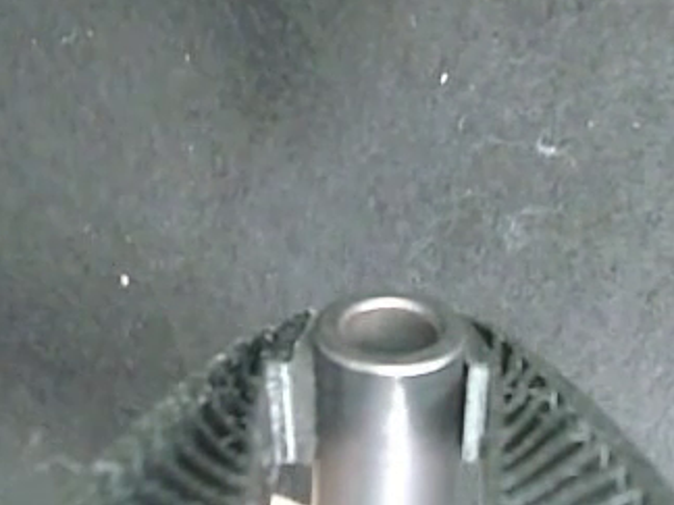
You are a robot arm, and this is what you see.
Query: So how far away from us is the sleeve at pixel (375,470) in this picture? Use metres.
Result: About 0.124 m from the camera.
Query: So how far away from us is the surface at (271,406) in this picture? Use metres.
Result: About 0.118 m from the camera.
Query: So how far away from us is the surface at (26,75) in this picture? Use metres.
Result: About 0.170 m from the camera.
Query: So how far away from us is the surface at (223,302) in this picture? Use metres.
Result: About 0.186 m from the camera.
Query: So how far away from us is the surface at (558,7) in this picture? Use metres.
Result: About 0.156 m from the camera.
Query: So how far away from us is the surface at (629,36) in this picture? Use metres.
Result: About 0.157 m from the camera.
